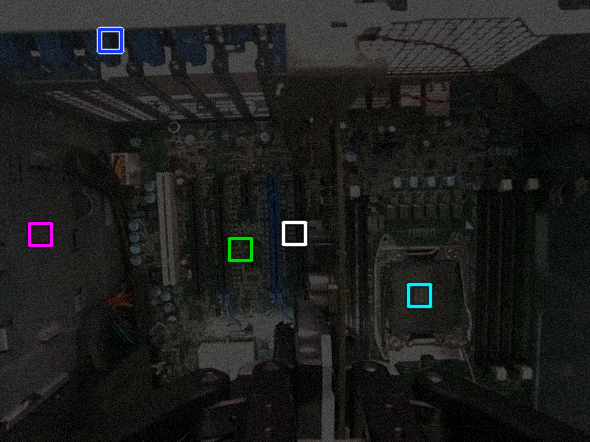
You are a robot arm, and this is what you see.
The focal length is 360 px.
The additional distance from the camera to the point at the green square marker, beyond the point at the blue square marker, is 13.1 centimeters.
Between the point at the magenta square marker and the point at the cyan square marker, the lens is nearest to the point at the magenta square marker.
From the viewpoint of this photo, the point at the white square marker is 28.4 centimeters away.
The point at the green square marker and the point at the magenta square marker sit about 13.3 centimeters from each other.
